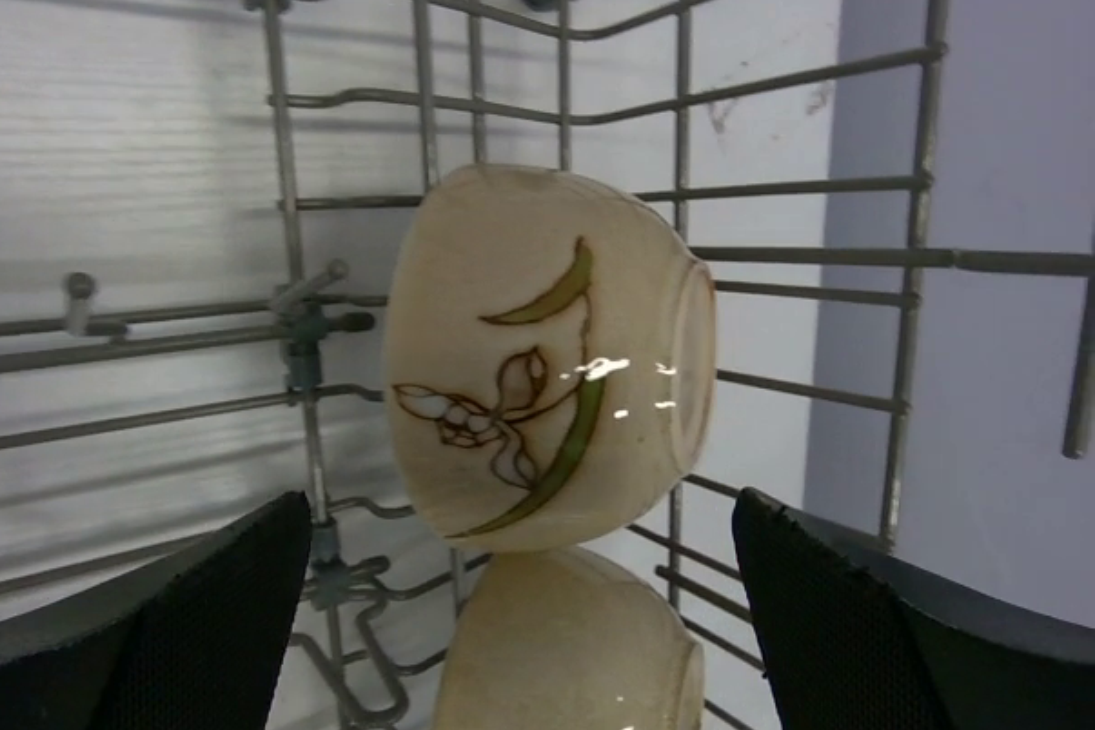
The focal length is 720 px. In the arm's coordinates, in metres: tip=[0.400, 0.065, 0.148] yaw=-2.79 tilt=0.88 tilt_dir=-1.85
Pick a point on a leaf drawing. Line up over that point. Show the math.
Leaf drawing: pixel (563, 295)
Where the gripper would land: (457, 462)
Error right in the image ≈ 0.024 m
Error up in the image ≈ 0.039 m
Image right, in the arm's axes = (cos(yaw), sin(yaw)) = (cos(-2.79), sin(-2.79)) = (-0.939, -0.344)
Image up, in the arm's axes = (-sin(yaw), cos(yaw)) = (0.344, -0.939)
Move = error right · image right + error up · image up = 0.024 · (-0.939, -0.344) + 0.039 · (0.344, -0.939) = (-0.009, -0.045) m
Target = tip + move = (0.400, 0.065) + (-0.009, -0.045) = (0.391, 0.020) m
Length of the move = √((-0.009)² + (-0.045)²) = 0.046 m
Lined up to begin with (within 0.02 m)? 0.046 ≥ 0.02, so no
